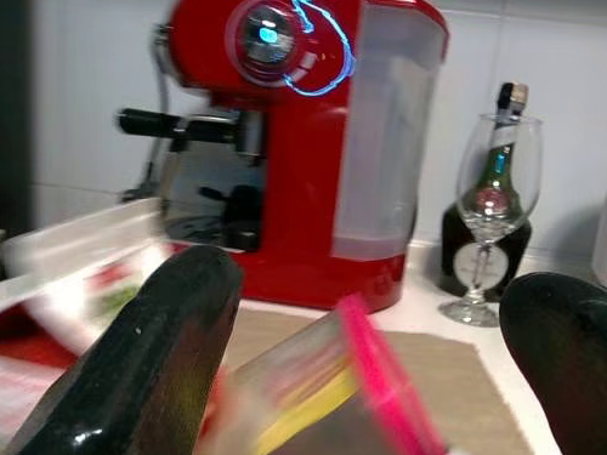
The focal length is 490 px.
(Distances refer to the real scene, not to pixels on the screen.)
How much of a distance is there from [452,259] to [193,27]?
1.143 feet

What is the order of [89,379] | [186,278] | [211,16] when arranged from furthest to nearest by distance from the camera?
[211,16] → [186,278] → [89,379]

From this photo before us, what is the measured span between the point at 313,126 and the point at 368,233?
10.5 centimetres

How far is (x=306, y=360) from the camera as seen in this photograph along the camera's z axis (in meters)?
0.18

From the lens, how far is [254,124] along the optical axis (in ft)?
1.60

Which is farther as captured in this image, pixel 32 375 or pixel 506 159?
pixel 506 159

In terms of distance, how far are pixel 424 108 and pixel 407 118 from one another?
29mm

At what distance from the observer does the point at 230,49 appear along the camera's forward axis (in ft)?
1.38

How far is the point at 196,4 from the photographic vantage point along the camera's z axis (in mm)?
424

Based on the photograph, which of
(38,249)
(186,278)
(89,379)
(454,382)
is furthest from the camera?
(454,382)

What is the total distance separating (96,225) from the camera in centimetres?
16.3

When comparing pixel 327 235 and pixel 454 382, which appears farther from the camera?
pixel 327 235

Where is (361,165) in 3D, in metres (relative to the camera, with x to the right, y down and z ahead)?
(0.050, -0.053, 0.424)

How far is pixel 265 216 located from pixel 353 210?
0.261 ft

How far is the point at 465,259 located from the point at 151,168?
13.68 inches

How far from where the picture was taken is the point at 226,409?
19.0cm

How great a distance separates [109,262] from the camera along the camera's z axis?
0.17 m

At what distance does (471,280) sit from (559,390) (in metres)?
0.45

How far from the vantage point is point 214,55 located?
0.43 meters

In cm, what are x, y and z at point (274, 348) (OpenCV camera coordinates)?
(-1.3, 5.4, 21.5)

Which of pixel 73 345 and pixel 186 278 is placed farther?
pixel 73 345

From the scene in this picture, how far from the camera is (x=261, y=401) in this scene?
0.18 meters

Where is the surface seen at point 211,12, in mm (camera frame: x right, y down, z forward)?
(-77, -181, 422)
